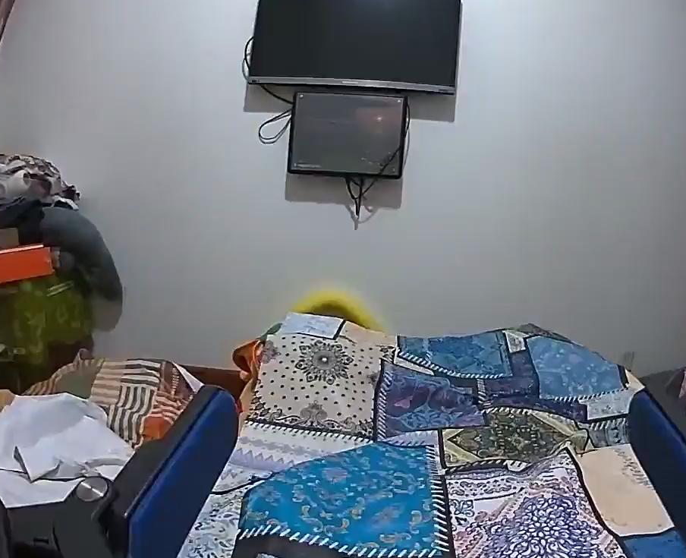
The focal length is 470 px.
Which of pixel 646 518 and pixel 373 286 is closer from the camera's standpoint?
pixel 646 518

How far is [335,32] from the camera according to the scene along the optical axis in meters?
1.49

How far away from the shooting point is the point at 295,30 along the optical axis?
1.49 meters

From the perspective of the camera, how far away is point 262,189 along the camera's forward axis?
5.499ft

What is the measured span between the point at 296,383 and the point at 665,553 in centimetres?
64.8

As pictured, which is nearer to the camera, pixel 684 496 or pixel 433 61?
pixel 684 496

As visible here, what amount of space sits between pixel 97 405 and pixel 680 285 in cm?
220.1

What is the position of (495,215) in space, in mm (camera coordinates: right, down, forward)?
(559, -234, 1649)

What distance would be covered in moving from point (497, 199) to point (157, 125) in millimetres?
1337

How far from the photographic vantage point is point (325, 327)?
100.2 centimetres

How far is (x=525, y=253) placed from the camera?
1672mm

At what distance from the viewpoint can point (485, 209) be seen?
1647mm

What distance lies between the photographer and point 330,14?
1.48 m

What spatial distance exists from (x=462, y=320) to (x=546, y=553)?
4.693 feet

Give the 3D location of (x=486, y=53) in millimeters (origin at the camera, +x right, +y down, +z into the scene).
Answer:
(508, -841, 1529)

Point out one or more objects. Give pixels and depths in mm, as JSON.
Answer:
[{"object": "patchwork bedspread", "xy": [354, 490], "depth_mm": 512}, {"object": "television", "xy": [354, 32], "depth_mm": 1483}]

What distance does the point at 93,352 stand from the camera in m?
1.83

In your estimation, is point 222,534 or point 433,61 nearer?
point 222,534
